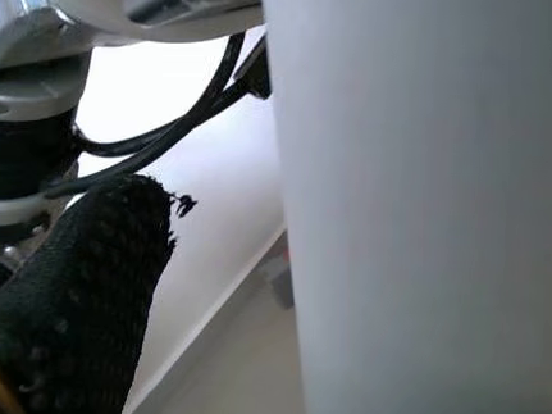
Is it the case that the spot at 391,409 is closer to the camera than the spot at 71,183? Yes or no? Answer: Yes
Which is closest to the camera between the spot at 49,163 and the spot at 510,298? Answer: spot at 510,298
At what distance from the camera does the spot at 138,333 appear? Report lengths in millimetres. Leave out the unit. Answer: 81
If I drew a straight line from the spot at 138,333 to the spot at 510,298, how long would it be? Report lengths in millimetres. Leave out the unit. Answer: 54
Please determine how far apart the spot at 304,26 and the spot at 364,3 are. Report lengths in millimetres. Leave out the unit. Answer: 6
